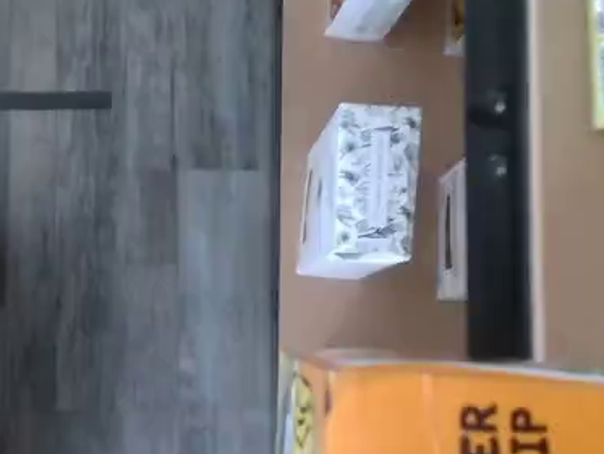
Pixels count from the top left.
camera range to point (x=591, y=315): 290mm
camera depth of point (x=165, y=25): 1034mm
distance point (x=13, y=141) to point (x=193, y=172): 187mm
